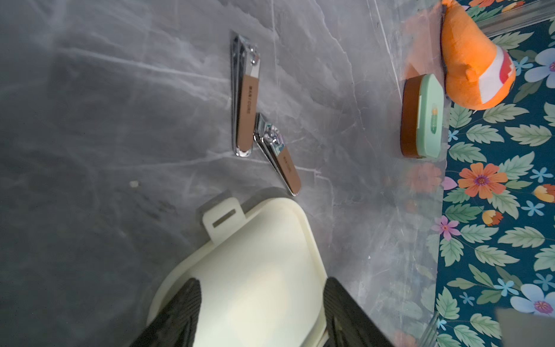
**Question:** Can you tell how far the point at (x=323, y=22) is from the camera?
**Answer:** About 16.1 centimeters

**Question:** Depth reading at the point at (x=367, y=260)?
**Answer:** About 23.9 centimeters

**Question:** Say how much deeper the point at (x=382, y=65) sits than the point at (x=363, y=38).
**Answer:** About 3.3 centimeters

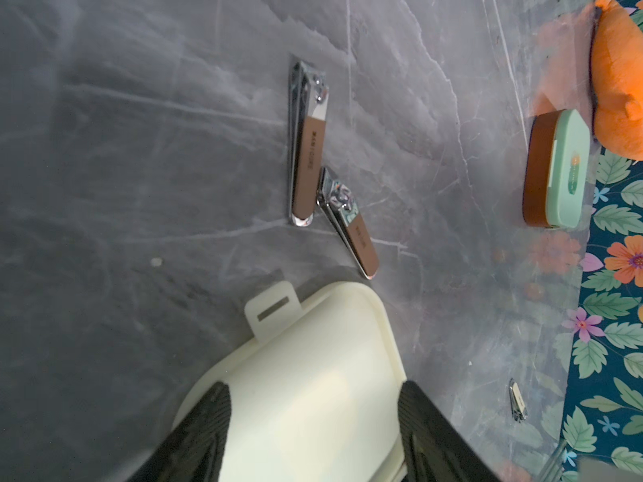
**Question:** Can you tell how far the point at (x=265, y=147) is from the camera?
**Answer:** About 10.3 centimeters

**Question:** Depth reading at the point at (x=461, y=330)?
**Answer:** About 21.9 centimeters

**Question:** Say how much deeper the point at (x=610, y=434) sits than the point at (x=420, y=312).
**Answer:** About 33.7 centimeters

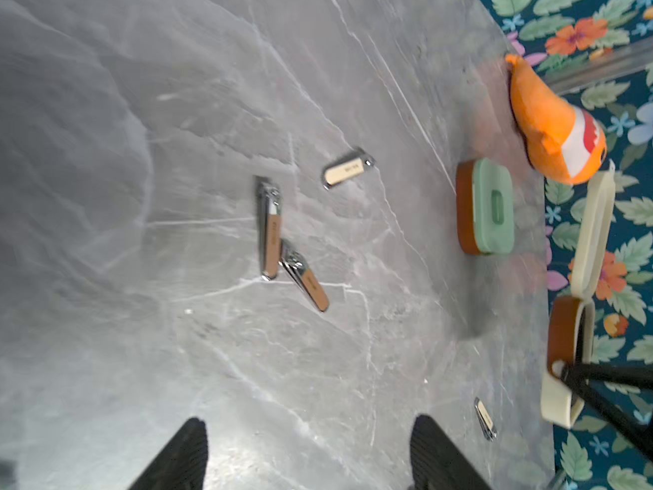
**Question:** Can you tell how far the point at (x=224, y=366) is from the camera?
**Answer:** About 19.0 centimeters

**Question:** Depth reading at the point at (x=85, y=451)?
**Answer:** About 14.2 centimeters

**Question:** Say how much deeper the point at (x=437, y=391) sits than the point at (x=350, y=131).
**Answer:** About 7.5 centimeters

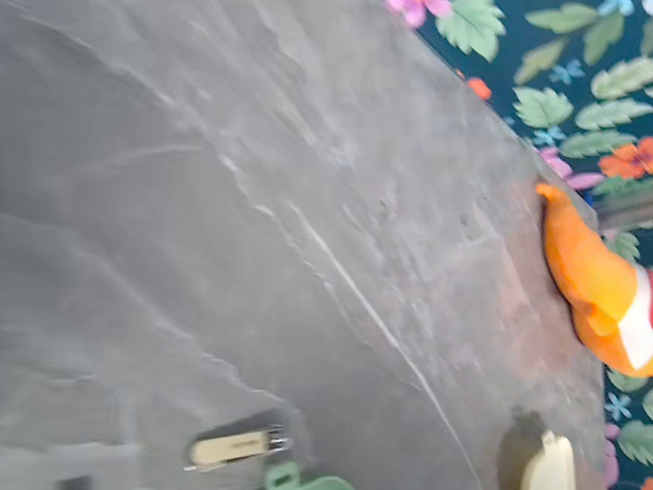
**Question:** Can you tell how far the point at (x=629, y=418) is from the camera?
**Answer:** About 68.0 centimeters

**Question:** Depth reading at the point at (x=58, y=221)?
**Answer:** About 21.1 centimeters

**Question:** Say how much deeper the point at (x=615, y=265) sits than the point at (x=45, y=173).
**Answer:** About 32.7 centimeters

